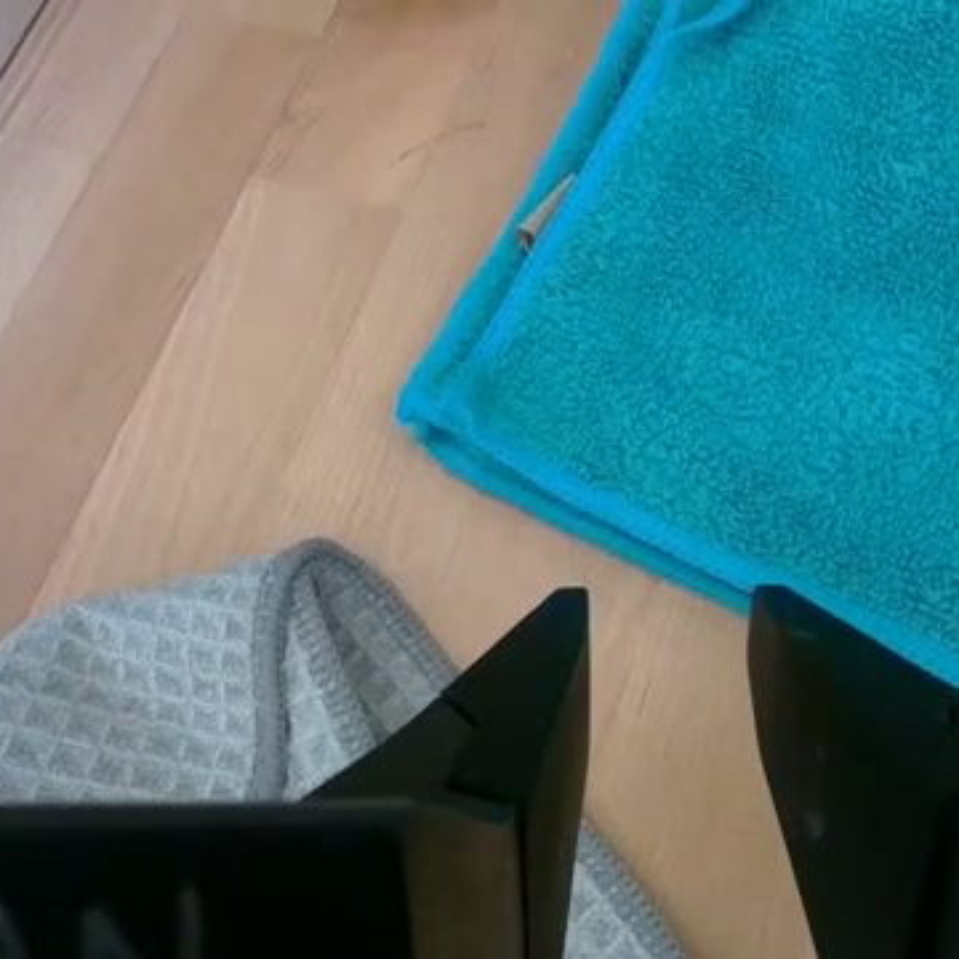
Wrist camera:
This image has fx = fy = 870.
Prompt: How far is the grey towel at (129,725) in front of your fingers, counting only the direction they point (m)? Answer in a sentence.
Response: The approach-axis offset between the TCP and the grey towel at (129,725) is 0.048 meters.

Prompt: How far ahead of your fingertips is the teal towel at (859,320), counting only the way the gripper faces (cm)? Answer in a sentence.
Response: The approach depth from the fingertips to the teal towel at (859,320) is about 9.1 centimeters.

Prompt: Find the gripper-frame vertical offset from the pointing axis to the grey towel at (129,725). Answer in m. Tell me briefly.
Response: It's 0.048 meters down.

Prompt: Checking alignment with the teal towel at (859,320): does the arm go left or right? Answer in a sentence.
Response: Relative to the end effector, the teal towel at (859,320) falls on the right.

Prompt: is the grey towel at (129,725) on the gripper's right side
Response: no

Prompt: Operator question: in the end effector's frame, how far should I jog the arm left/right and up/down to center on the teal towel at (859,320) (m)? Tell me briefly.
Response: Move 0.049 meters right and 0.026 meters up.

